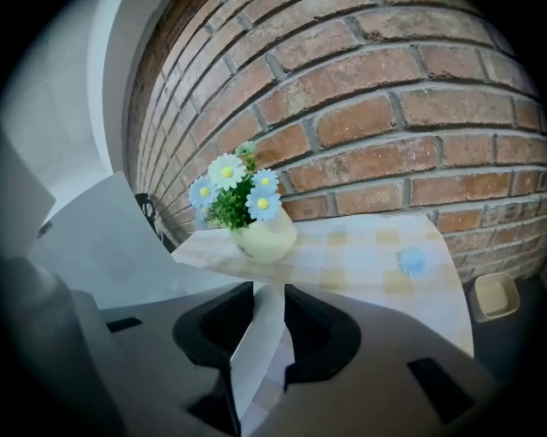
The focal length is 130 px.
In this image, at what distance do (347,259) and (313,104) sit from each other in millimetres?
215

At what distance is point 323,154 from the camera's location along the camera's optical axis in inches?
6.94

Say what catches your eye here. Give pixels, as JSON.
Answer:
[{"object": "folder", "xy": [261, 333]}]

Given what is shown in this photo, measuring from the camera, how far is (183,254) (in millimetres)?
432

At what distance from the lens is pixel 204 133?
0.242 m

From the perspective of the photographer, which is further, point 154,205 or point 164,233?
point 164,233

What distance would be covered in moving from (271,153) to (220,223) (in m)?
0.144

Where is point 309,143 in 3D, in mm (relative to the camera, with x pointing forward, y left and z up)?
(175, -54, 113)

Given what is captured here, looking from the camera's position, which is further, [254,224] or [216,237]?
[216,237]

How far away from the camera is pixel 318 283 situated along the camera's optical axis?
0.150 meters

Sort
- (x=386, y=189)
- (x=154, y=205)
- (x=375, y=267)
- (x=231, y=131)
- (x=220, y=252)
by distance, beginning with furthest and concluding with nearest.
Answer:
1. (x=154, y=205)
2. (x=220, y=252)
3. (x=231, y=131)
4. (x=386, y=189)
5. (x=375, y=267)

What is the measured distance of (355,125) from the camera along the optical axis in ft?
0.437

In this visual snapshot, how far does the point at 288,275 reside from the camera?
18.0cm

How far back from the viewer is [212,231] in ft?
1.522

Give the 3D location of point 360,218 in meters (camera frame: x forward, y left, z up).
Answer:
(0.195, -0.145, -0.001)

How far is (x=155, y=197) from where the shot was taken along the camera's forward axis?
2.137 feet

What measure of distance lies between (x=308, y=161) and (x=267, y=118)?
9.6 centimetres

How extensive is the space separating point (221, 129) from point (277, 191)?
17.0cm
